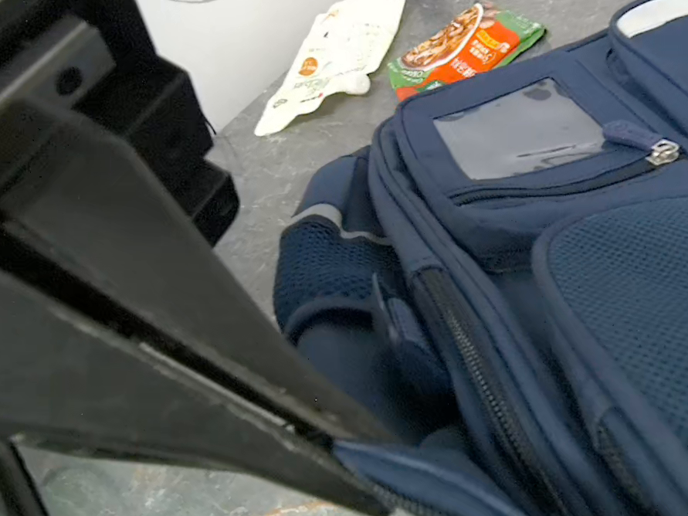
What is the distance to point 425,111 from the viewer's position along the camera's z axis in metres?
0.313

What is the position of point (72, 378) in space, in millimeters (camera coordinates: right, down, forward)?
(-38, 17, 87)

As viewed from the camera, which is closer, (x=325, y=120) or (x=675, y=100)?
(x=675, y=100)

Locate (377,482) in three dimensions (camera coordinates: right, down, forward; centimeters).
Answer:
(0.6, 3.7, 9.2)

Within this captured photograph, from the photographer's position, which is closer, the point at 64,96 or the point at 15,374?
the point at 15,374

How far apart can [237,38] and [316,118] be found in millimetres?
222

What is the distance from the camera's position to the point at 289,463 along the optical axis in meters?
0.093

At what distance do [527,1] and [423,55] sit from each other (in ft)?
0.401

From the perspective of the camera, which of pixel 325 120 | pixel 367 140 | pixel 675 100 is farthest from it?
pixel 325 120

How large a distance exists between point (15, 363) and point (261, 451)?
0.036 metres

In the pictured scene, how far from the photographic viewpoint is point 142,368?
0.090 meters

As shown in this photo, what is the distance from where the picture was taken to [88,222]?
93 millimetres

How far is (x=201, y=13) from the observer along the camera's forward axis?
2.231 ft

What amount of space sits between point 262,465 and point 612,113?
0.835ft

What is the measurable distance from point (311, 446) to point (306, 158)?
44.0 cm

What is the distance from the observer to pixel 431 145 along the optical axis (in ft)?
0.908

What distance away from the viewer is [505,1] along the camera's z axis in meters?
0.534

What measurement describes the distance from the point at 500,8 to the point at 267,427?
51.4cm

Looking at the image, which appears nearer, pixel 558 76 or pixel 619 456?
pixel 619 456

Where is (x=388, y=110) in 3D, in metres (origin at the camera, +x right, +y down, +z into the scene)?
(0.046, -0.134, 0.505)

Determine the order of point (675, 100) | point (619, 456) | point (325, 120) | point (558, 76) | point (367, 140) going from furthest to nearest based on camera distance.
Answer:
point (325, 120)
point (367, 140)
point (558, 76)
point (675, 100)
point (619, 456)

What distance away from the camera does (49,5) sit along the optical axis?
11.3 cm

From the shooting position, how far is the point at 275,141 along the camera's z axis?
22.45 inches
